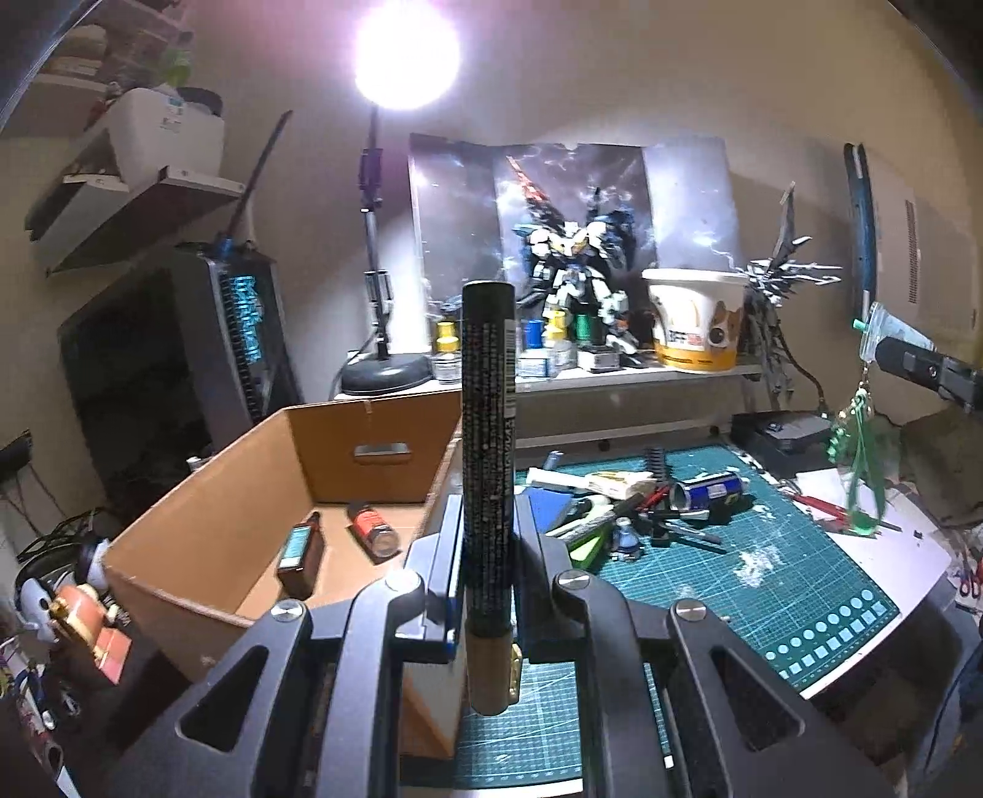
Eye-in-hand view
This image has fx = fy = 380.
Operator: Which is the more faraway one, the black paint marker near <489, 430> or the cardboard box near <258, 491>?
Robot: the cardboard box
